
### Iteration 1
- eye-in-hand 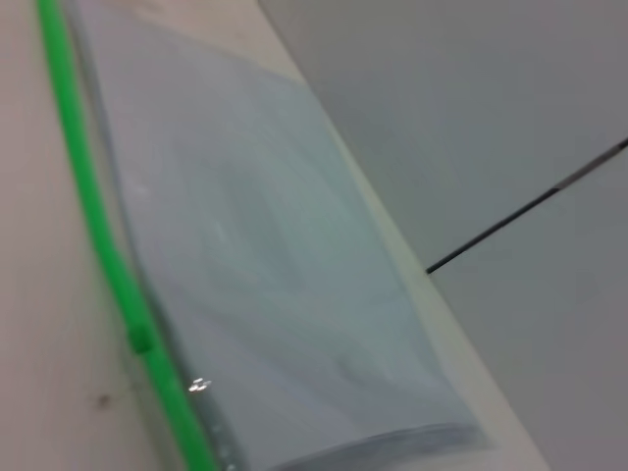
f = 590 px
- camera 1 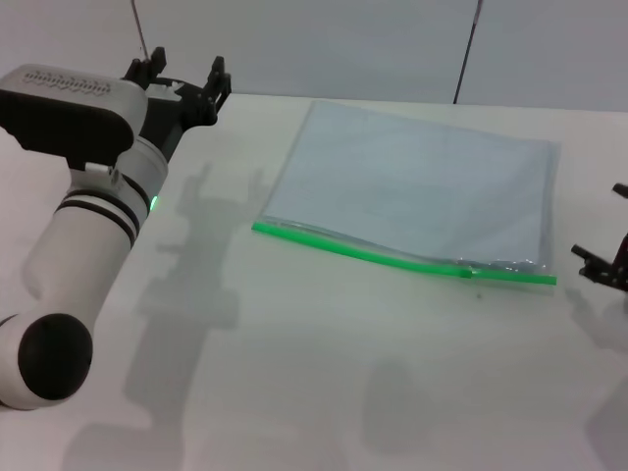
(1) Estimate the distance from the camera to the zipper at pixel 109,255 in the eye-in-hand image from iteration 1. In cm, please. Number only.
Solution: 26.2
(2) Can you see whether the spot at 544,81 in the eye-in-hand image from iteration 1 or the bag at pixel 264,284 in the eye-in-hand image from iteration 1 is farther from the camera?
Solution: spot at 544,81 in the eye-in-hand image from iteration 1

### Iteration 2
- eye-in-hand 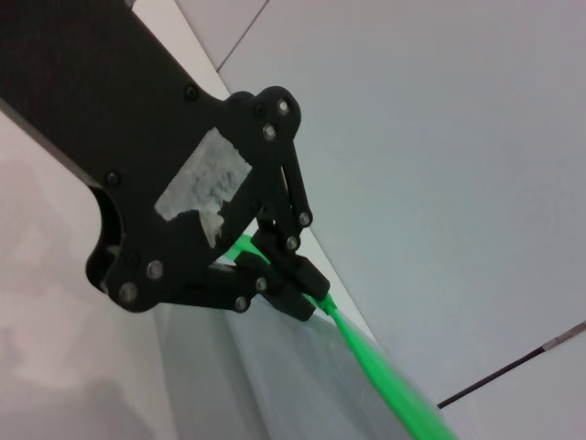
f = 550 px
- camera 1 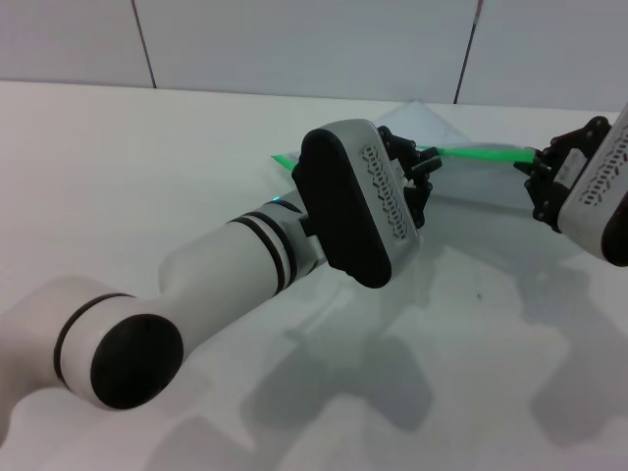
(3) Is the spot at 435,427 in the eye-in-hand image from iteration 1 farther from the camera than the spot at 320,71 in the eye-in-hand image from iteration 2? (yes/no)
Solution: no
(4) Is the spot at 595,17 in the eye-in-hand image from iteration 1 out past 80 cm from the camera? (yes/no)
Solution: no
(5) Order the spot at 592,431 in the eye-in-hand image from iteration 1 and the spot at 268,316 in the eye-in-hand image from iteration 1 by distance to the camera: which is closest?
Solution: spot at 268,316 in the eye-in-hand image from iteration 1
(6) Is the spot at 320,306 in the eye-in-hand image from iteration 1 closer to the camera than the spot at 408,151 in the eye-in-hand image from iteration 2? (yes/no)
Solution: yes
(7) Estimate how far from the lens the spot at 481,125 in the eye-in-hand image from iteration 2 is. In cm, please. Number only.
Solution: 41.5
